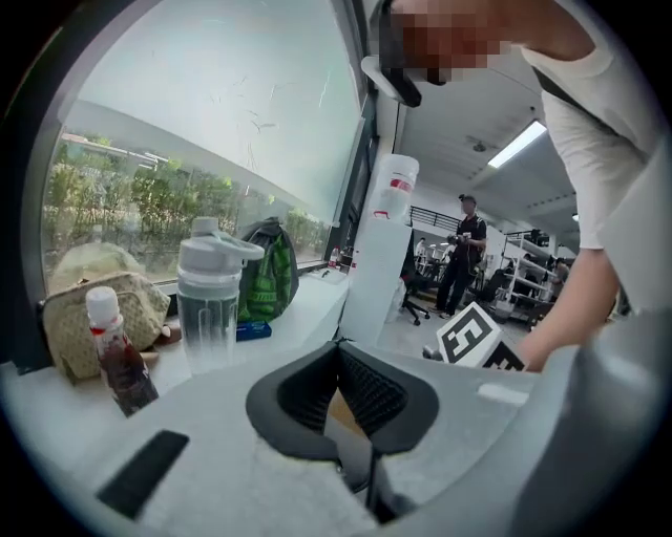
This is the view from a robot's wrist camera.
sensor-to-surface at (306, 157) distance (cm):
74.7
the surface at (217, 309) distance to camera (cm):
14.9
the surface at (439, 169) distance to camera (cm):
302.9
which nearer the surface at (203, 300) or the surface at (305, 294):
surface at (203, 300)
